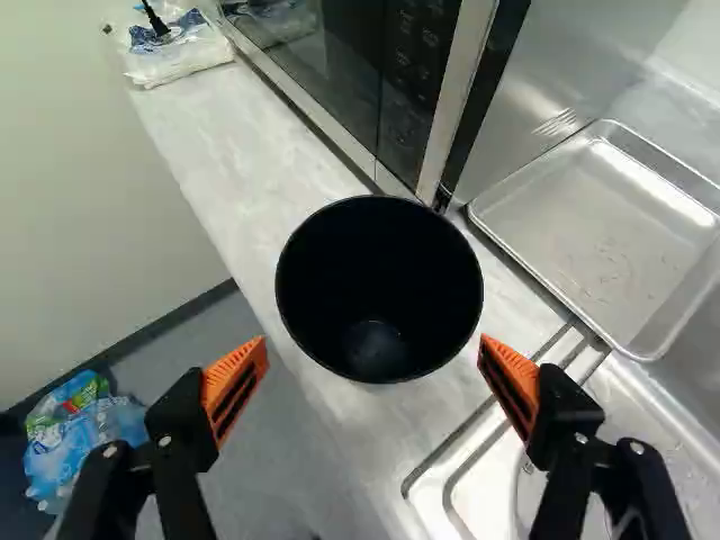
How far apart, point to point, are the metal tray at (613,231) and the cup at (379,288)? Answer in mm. ~333 mm
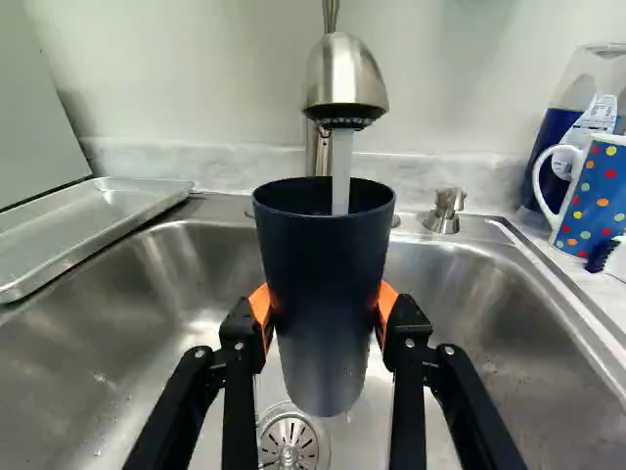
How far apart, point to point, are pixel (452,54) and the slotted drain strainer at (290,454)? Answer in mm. ~608 mm
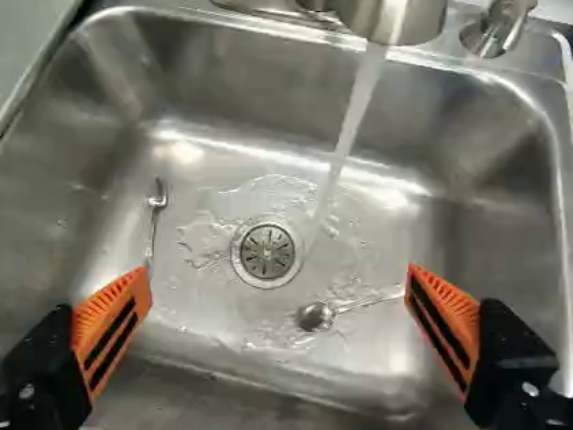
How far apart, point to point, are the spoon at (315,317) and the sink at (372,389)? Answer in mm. ~115 mm
